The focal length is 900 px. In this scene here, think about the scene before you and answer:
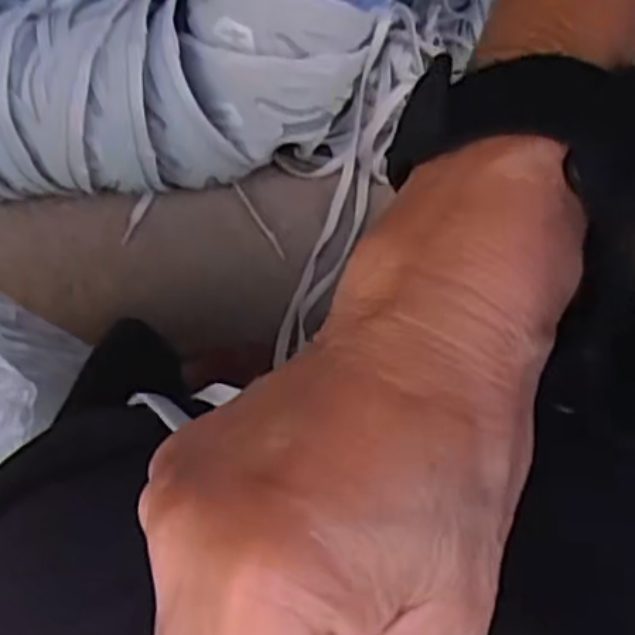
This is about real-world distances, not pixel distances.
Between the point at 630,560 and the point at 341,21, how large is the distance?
43.7 cm

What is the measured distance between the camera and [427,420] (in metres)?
0.174

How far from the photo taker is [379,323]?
0.190 meters

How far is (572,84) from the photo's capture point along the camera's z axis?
0.212 m

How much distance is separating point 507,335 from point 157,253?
498mm

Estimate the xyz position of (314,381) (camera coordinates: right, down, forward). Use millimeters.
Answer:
(-1, 13, 184)

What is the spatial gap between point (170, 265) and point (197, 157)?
0.082 meters

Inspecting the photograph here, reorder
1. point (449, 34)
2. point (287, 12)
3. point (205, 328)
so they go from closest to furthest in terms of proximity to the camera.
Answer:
point (287, 12) < point (205, 328) < point (449, 34)

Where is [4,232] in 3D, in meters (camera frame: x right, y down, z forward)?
(-0.237, -0.064, 0.673)

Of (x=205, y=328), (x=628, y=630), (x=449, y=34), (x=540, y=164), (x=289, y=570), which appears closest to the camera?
(x=289, y=570)

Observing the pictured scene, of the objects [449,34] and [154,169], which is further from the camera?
[449,34]

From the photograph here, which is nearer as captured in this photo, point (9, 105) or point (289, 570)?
point (289, 570)

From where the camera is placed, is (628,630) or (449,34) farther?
(449,34)

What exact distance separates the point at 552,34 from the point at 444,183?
0.137ft

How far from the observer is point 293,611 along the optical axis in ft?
0.502

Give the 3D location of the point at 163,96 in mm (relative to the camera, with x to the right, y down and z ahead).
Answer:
(-103, -147, 603)

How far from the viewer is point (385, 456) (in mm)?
168

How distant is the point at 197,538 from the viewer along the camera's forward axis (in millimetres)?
163

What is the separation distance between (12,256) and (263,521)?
0.560 meters

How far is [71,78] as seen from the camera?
58.0 cm

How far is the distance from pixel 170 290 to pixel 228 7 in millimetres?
197

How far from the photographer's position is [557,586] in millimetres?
252

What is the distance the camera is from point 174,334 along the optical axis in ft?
2.113
